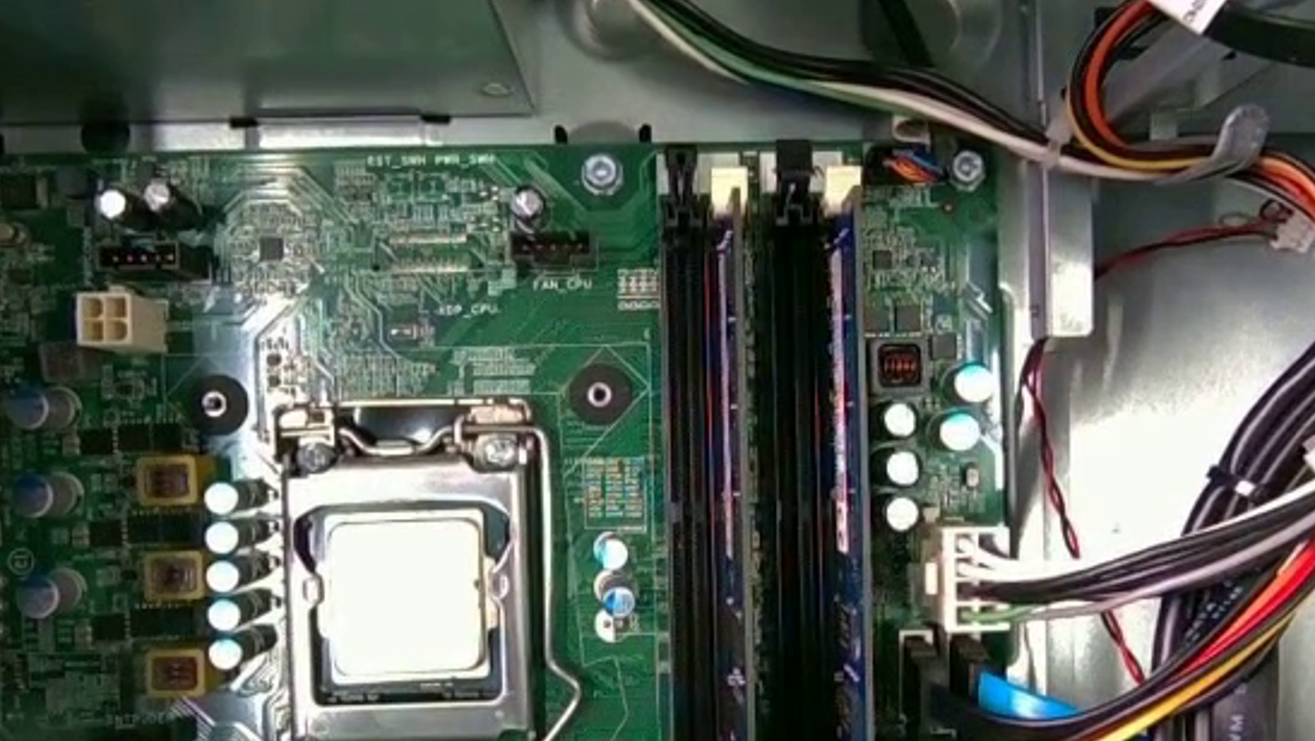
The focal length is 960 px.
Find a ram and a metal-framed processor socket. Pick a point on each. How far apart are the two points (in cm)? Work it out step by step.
Ram: pixel (845, 482), depth ~ 17.2 cm
Metal-framed processor socket: pixel (405, 602), depth ~ 18.2 cm
Difference in the image plane ~ 8.6 cm
Depth difference = 18.2 - 17.2 = 1.0 cm
Distance = sqrt(difference in the image plane**2 + depth difference**2) = sqrt(8.6**2 + 1.0**2) = 8.7 cm
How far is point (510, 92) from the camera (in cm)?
18.4
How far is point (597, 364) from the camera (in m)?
0.188
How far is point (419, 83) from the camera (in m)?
0.178
